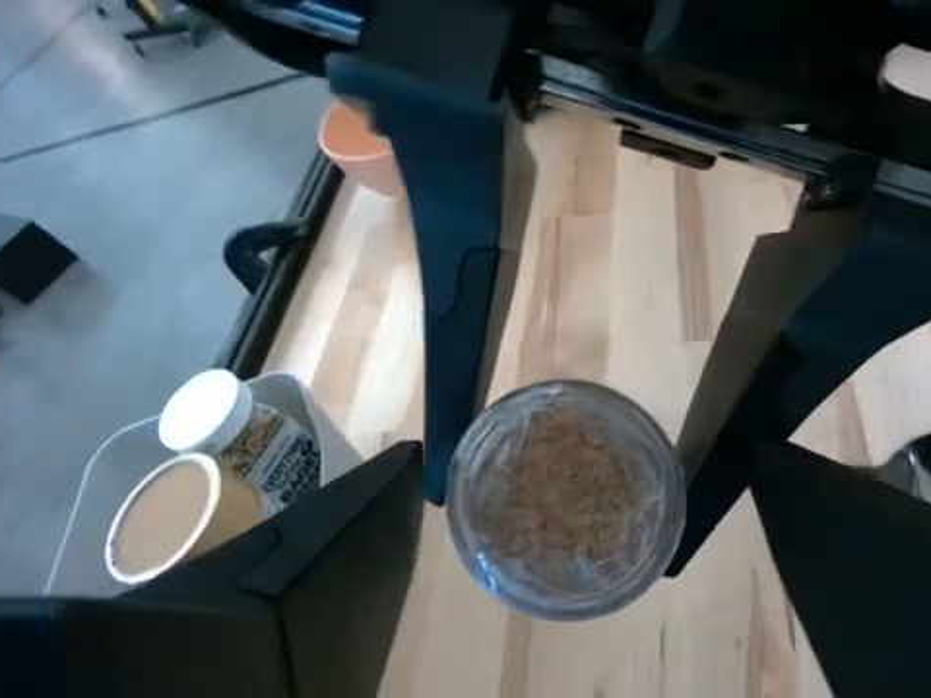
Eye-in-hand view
Estimate the distance between the fingertips and the white bin near (132, 452). Tell me briefly.
That's about 35.5 centimetres.

L/R offset to the jar near (567, 487) from the tips? Tell me briefly.
Looks like 0.5 centimetres to the left.

Distance of the jar near (567, 487) from the lens? Tell me briefly.
Around 9.9 centimetres.

